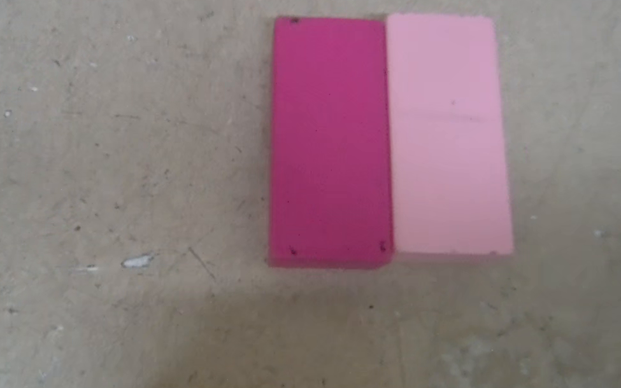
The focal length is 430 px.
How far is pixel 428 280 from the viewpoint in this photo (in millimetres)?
117

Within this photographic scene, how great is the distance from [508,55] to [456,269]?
0.064 metres

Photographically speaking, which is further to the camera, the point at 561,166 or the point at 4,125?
the point at 561,166

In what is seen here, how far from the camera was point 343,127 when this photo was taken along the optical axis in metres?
0.109

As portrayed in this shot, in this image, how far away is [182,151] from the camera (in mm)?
117

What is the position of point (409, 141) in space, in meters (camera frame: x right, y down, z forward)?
(0.024, -0.011, 0.110)

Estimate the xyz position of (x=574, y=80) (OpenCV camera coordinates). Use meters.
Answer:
(0.077, -0.031, 0.140)

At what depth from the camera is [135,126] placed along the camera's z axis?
11.7cm

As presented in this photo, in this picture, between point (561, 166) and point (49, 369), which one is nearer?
point (49, 369)

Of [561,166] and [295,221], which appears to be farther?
[561,166]

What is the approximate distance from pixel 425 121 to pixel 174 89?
0.224 ft

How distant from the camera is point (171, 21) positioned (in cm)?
12.7

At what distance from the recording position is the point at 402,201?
10.6 centimetres

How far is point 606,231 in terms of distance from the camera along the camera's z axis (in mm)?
128

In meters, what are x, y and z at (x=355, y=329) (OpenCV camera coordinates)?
(0.011, 0.033, 0.111)

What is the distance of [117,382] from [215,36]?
9.3 cm

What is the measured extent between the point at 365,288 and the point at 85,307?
2.87 inches

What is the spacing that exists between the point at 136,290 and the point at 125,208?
0.021m

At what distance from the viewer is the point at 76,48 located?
0.121 metres

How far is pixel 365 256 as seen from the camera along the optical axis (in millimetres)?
101
